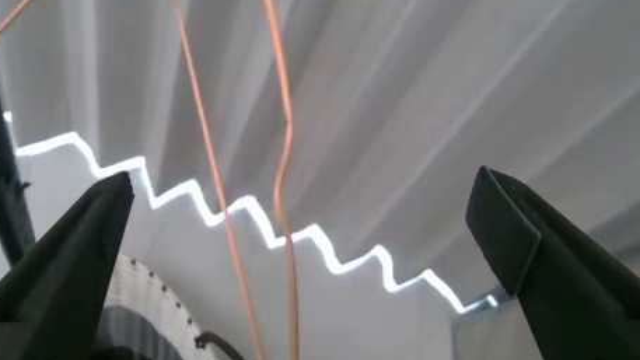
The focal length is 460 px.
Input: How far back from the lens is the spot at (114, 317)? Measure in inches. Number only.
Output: 31.0
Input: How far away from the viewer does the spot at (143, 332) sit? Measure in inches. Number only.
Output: 31.9
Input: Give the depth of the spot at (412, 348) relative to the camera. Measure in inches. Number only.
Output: 53.9
